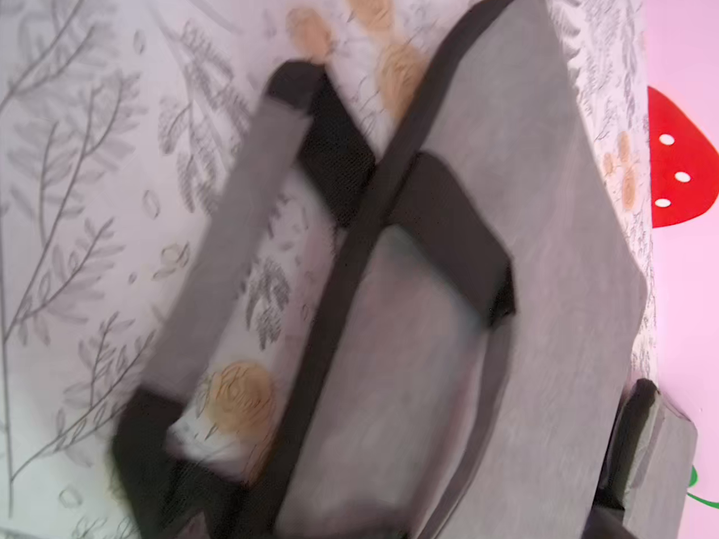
Physically, the grey fabric at (191,331) is about 113 millimetres in length.
